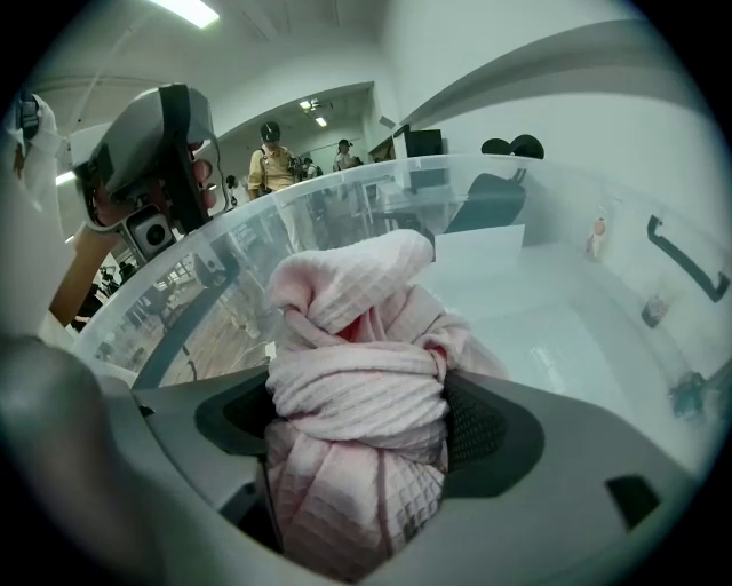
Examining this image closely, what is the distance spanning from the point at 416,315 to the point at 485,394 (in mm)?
47

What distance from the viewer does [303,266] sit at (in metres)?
0.081

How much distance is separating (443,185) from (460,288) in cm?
15.2

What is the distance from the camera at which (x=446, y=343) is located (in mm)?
72

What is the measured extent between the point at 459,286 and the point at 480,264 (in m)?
0.060

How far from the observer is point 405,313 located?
8.6 centimetres

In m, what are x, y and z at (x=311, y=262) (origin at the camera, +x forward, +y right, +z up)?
(0.080, -0.024, 0.013)

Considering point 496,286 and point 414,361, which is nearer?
point 414,361

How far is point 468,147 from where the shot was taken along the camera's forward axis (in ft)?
3.104

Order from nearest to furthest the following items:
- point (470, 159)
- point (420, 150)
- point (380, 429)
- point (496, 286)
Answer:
point (380, 429)
point (470, 159)
point (496, 286)
point (420, 150)

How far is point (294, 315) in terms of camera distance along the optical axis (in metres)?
0.076

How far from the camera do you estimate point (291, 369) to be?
0.062 meters

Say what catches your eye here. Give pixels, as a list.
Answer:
- cloth (359, 342)

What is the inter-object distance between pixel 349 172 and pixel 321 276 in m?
0.186

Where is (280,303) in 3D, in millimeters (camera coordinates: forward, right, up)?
(78, -39, -7)

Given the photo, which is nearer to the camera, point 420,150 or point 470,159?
point 470,159

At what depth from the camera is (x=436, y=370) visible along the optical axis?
0.068 meters

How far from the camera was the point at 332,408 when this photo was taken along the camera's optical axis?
0.054 meters
